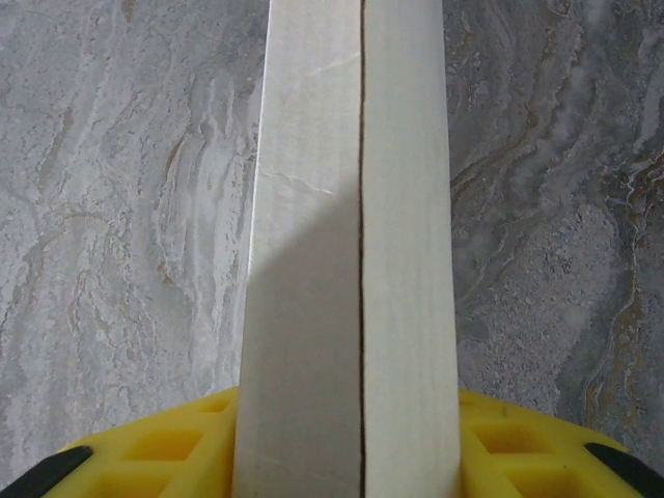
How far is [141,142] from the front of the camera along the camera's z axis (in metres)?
0.207

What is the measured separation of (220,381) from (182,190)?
0.096 m

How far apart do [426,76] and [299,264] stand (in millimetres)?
45

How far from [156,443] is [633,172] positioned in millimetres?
274

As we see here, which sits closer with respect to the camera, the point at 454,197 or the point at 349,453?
the point at 349,453

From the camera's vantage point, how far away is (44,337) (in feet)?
0.607

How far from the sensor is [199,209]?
20.4cm

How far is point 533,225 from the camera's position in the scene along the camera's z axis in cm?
22.0

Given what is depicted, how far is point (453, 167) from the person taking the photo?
22.2cm

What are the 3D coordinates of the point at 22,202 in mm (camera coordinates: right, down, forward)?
(-152, -23, 196)

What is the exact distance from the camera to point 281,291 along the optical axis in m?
0.063

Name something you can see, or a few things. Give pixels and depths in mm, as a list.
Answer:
- paper box (353,259): 63 mm

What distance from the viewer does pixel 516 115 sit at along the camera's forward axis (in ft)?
0.763

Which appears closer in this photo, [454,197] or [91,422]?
[91,422]

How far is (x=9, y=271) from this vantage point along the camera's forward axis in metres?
0.189

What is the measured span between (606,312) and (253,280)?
0.221 metres

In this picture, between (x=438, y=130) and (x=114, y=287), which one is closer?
(x=438, y=130)

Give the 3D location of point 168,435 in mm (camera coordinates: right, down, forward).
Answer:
(-29, 33, 72)
